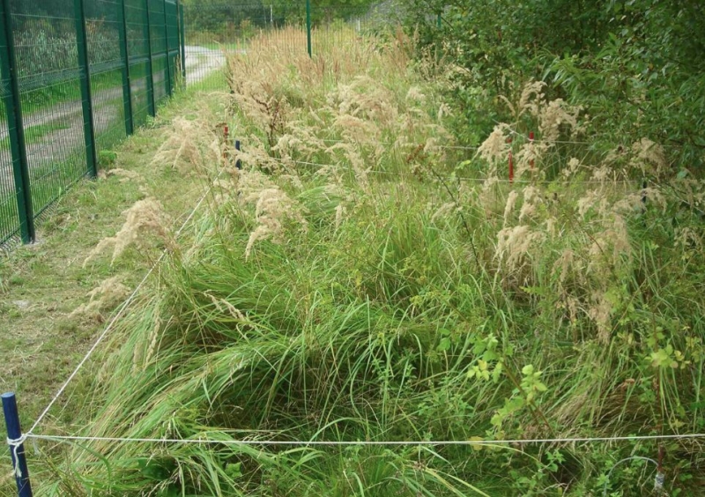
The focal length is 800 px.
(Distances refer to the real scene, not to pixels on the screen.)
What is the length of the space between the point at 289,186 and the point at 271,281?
1.56m

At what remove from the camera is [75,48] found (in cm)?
793

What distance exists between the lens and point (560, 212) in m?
3.83

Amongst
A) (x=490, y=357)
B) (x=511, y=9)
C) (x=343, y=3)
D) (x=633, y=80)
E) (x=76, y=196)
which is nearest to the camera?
(x=490, y=357)

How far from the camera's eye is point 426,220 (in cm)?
415

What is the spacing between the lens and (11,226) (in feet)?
19.3

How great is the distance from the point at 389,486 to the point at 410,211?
1.74 metres

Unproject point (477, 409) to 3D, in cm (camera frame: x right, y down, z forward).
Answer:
(49, 63, 314)

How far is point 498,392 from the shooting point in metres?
3.15

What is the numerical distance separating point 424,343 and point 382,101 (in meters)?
1.90

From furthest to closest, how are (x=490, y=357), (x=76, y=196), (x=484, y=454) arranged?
(x=76, y=196) > (x=484, y=454) > (x=490, y=357)

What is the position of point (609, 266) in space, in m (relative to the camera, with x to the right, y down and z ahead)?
(1.01, 0.07, 3.14)

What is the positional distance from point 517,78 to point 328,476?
159 inches

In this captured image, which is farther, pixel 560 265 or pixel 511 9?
pixel 511 9

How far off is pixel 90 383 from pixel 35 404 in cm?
25

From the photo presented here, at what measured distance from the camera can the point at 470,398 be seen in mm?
3094

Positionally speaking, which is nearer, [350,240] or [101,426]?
[101,426]

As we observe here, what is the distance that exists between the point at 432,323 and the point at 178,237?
2022 millimetres

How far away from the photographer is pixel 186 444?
9.22 ft

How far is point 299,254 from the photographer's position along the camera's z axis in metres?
4.21

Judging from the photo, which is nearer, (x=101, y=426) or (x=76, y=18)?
(x=101, y=426)

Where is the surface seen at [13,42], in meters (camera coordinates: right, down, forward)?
(-2.51, -1.52, 5.95)

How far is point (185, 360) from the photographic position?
346 cm
